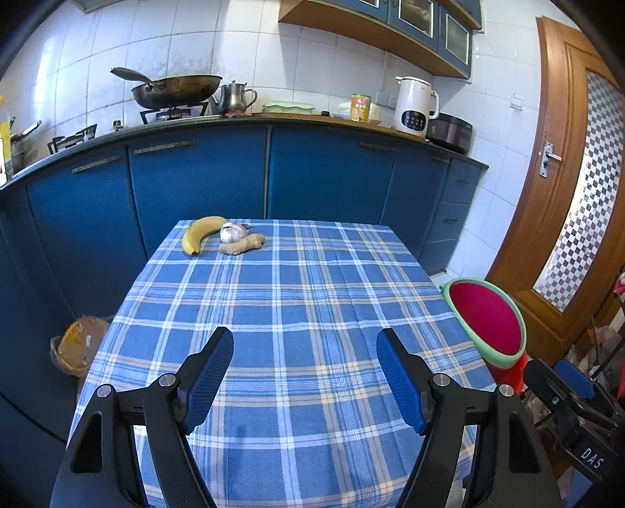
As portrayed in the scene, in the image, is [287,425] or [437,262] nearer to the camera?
[287,425]

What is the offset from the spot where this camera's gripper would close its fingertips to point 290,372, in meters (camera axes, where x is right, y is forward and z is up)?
(-0.018, 0.125, -0.085)

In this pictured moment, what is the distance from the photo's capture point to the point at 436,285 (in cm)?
133.8

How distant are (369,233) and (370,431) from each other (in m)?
0.458

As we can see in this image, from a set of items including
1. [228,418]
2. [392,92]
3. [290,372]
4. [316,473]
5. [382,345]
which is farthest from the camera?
[392,92]

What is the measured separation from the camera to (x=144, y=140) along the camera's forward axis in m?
0.430

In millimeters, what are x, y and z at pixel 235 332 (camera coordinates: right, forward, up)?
(-93, 295, -85)

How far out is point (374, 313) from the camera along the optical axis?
1.142 ft

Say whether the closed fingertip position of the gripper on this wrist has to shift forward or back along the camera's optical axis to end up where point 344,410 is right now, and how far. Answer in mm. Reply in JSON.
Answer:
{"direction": "forward", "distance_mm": 91}

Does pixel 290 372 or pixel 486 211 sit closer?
pixel 290 372

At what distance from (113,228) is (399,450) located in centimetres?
76.5

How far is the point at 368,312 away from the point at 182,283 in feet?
0.987

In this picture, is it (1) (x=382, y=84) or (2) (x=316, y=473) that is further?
(1) (x=382, y=84)

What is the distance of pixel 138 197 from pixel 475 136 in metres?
1.655

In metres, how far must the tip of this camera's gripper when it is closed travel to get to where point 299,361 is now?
0.160

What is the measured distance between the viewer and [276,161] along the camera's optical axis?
0.622 m

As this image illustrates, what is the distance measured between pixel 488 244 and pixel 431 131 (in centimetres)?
74.4

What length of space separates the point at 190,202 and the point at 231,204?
0.387 ft

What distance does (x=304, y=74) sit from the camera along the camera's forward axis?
2.902 feet

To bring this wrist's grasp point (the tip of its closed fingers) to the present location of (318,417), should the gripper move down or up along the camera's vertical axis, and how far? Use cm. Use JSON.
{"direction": "down", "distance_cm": 11.9}

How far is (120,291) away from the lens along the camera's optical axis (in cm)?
60.3

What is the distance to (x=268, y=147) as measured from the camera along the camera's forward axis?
0.592 meters

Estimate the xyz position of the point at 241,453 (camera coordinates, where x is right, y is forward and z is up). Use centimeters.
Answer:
(-6.1, 17.0, -17.5)

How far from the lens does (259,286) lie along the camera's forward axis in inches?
14.69

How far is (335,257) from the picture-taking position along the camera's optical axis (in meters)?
0.464

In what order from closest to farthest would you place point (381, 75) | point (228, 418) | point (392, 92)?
point (228, 418) < point (381, 75) < point (392, 92)

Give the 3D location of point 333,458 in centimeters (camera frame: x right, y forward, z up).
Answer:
(2.5, 17.5, -18.2)
